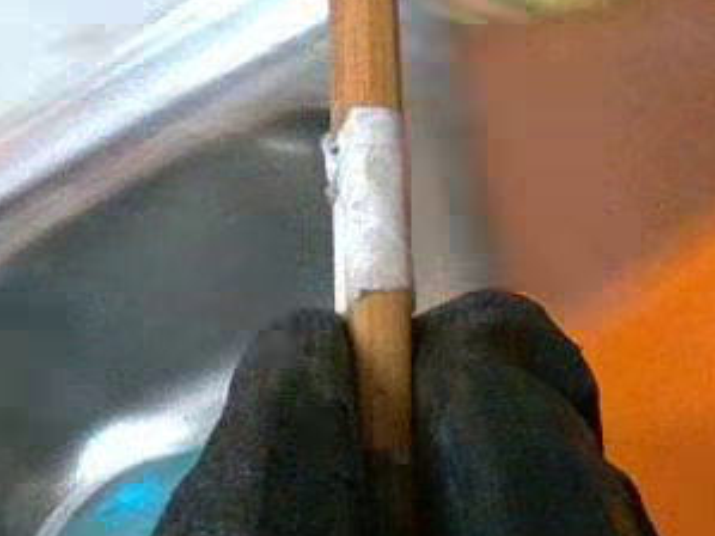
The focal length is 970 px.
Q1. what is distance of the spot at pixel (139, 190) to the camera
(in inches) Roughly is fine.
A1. I'd estimate 19 inches.

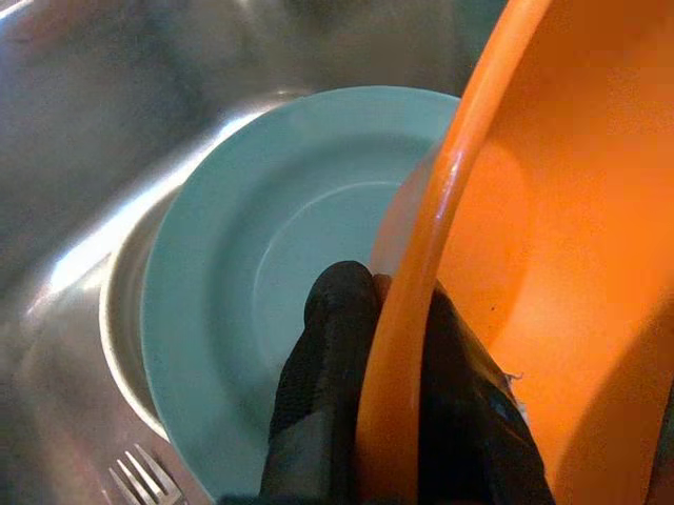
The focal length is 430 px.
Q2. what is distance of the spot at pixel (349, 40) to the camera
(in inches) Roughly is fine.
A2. I'd estimate 11 inches.

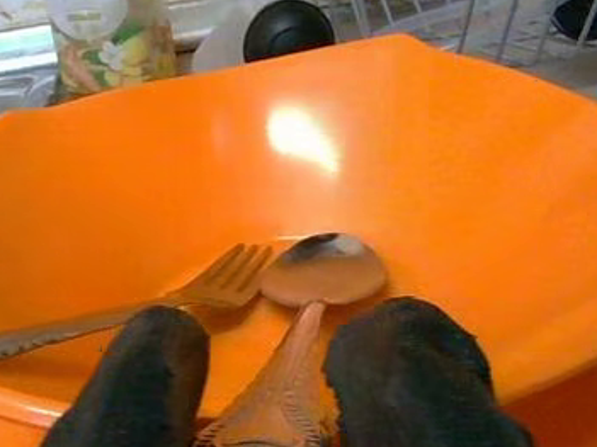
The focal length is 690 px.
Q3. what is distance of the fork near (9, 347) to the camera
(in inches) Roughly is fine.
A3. I'd estimate 5 inches.

